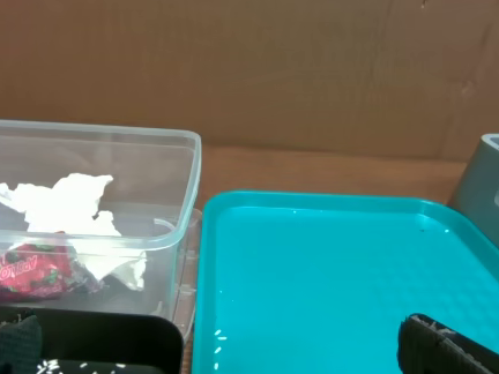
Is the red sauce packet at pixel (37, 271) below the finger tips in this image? Nope.
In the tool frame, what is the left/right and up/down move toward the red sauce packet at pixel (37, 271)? The gripper should go 12.3 cm left and 8.3 cm down.
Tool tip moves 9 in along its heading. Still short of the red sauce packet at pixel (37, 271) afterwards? nope
